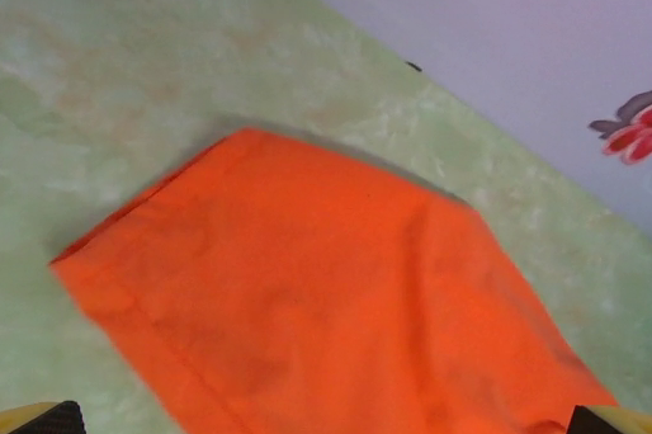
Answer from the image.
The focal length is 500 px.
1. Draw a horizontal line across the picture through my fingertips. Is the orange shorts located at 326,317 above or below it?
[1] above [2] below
[1] above
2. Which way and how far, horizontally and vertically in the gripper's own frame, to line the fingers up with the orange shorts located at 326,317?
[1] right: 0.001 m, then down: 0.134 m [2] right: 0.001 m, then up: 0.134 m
[1] right: 0.001 m, then down: 0.134 m
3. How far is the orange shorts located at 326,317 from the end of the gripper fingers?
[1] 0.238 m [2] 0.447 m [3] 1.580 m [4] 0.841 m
[1] 0.238 m
